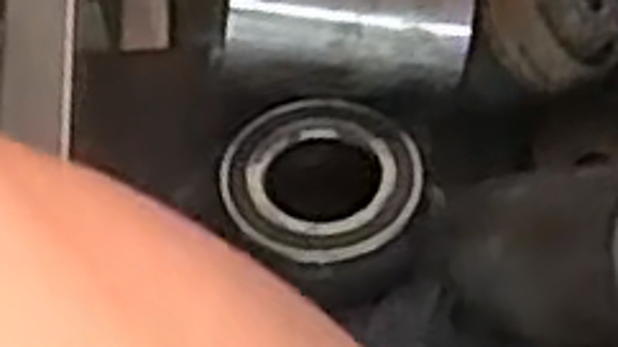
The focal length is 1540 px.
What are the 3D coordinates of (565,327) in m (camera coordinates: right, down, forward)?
(0.097, 0.058, 0.581)

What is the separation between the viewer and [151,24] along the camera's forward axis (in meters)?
0.747

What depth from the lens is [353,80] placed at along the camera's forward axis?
64.0 centimetres

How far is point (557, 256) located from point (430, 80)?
102 millimetres

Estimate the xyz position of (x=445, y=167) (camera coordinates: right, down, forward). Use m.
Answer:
(0.063, -0.003, 0.706)

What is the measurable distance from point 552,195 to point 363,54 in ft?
0.335

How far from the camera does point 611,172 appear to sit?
57.3 cm

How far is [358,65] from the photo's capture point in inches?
25.10

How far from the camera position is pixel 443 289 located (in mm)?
623

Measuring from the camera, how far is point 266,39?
62.9 centimetres

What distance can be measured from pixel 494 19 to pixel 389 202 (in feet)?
0.322

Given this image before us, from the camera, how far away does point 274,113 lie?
0.643m

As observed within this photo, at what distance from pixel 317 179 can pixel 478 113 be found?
108 mm

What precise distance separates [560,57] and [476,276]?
0.103 metres

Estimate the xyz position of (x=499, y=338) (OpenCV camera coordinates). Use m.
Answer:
(0.076, 0.066, 0.611)

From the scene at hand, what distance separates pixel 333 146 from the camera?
2.082ft

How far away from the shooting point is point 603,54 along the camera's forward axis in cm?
66.0
